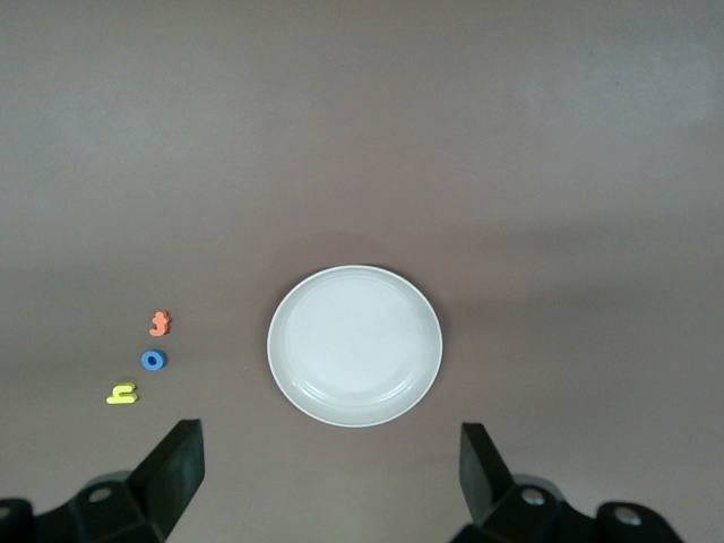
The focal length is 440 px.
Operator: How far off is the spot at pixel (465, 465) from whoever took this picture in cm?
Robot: 14.1
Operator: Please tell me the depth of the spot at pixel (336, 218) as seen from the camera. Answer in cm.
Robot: 48.3
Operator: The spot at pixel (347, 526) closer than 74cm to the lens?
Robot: yes
